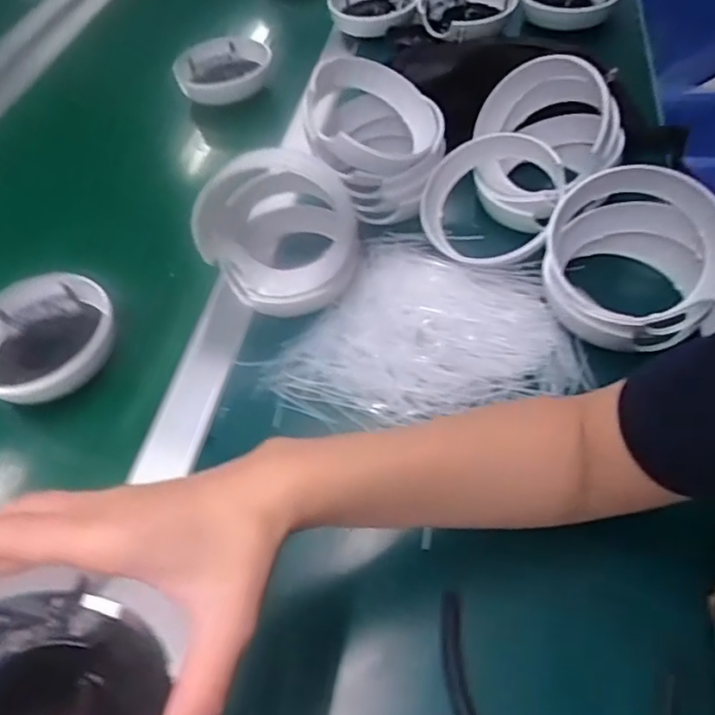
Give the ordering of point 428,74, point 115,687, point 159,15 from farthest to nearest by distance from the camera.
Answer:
1. point 159,15
2. point 428,74
3. point 115,687

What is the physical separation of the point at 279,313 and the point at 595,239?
0.269m

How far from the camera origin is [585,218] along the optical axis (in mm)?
491

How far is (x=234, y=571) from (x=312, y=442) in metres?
0.075

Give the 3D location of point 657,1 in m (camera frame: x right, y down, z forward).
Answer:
(0.551, -0.657, 1.092)

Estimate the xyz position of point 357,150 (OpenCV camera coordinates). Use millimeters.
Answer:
(0, -171, 480)

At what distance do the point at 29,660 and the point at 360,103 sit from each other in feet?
1.647

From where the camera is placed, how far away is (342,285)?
1.631 ft

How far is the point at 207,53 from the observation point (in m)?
0.706

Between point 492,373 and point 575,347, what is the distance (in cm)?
7.2

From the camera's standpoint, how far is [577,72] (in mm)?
504

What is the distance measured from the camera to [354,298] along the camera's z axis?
0.495 m

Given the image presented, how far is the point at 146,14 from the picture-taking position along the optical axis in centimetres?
129.7

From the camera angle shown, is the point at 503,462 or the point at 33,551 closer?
the point at 33,551

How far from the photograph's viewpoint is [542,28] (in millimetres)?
696

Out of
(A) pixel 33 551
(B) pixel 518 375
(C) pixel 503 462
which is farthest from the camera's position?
(B) pixel 518 375

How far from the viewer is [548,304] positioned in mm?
483

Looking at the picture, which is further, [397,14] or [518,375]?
[397,14]

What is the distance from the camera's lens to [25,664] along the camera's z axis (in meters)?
0.246

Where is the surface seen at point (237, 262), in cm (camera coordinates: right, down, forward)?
(-10.0, -7.9, 48.5)

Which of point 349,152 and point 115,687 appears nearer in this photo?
point 115,687

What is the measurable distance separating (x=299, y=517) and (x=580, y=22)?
69.7 cm

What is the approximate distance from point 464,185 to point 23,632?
0.500 metres
